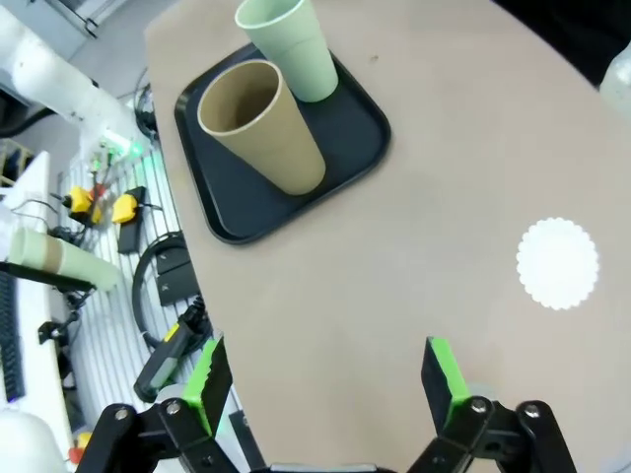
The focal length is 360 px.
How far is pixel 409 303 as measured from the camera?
1.178 feet

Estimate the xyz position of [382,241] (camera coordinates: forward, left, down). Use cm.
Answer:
(38.6, -7.1, -0.8)

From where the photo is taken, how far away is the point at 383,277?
14.79 inches

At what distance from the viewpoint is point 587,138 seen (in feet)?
1.090

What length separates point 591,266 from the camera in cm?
30.1

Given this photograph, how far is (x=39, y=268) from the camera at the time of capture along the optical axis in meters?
0.511

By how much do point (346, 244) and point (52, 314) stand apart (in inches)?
30.69

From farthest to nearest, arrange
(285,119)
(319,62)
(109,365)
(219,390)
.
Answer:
(109,365) > (319,62) > (285,119) > (219,390)

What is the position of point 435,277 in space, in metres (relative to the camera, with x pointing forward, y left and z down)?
(0.357, -0.122, 0.029)

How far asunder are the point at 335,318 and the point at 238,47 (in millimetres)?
502

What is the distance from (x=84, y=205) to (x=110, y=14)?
3736mm

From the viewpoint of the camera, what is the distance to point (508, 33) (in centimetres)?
40.2

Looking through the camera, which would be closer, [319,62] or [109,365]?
[319,62]

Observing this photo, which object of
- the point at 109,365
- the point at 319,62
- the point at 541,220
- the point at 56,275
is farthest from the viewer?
the point at 109,365

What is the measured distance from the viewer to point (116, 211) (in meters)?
0.709

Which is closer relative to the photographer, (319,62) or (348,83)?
(319,62)

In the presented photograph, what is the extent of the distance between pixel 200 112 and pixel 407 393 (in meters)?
0.341

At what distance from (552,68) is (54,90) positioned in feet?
2.920

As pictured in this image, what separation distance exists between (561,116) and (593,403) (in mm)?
335

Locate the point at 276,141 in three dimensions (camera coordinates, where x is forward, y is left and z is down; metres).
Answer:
(0.317, 0.037, -0.099)

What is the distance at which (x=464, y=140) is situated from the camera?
385mm

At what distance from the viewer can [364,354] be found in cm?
36.0
